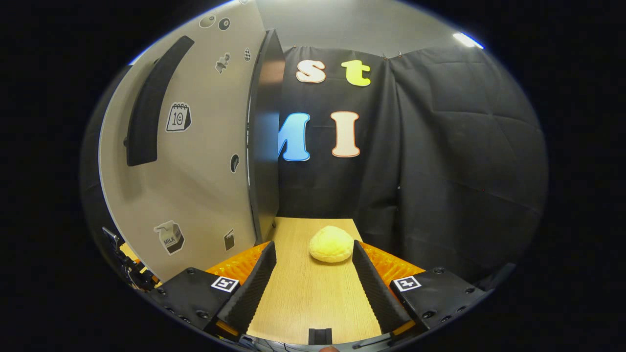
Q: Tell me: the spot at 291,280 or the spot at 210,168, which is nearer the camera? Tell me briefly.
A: It looks like the spot at 210,168 is nearer.
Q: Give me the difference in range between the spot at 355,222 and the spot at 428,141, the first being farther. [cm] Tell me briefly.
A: By about 31 centimetres.
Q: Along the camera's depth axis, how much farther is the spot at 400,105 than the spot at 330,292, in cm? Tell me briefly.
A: That's about 36 centimetres.
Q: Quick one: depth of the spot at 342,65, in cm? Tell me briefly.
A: Close to 71 centimetres.
